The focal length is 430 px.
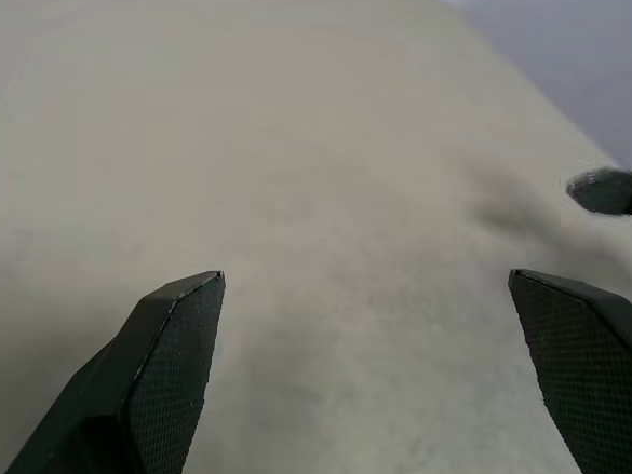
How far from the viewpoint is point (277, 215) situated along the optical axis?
21.9 centimetres

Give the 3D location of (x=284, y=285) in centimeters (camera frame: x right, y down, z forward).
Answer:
(-1.4, 2.2, 19.3)

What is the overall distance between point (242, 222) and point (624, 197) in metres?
0.219

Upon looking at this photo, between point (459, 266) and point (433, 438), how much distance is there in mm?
116

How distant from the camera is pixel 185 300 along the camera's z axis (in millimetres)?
79

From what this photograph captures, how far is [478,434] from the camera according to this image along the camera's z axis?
0.188 meters

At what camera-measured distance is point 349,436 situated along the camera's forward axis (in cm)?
16.1

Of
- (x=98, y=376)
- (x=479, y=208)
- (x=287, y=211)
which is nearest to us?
(x=98, y=376)

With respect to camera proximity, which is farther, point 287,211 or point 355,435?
point 287,211

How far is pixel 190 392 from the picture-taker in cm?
7.7

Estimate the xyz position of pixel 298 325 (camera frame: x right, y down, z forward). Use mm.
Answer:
(-7, 38, 183)

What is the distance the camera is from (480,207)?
1.043 feet

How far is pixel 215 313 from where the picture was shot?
97 mm

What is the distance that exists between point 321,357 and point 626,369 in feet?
0.415

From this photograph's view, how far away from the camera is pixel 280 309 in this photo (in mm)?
184

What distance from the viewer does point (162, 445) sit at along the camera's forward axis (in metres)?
0.065

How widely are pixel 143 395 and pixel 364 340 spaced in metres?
0.143

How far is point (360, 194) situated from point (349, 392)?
0.419 feet

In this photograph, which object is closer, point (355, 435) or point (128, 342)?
point (128, 342)

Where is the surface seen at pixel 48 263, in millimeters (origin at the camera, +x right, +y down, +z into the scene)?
(-95, 10, 150)

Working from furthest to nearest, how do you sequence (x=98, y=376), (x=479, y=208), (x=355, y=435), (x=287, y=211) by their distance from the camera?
(x=479, y=208) > (x=287, y=211) > (x=355, y=435) > (x=98, y=376)

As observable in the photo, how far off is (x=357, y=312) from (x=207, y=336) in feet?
0.398
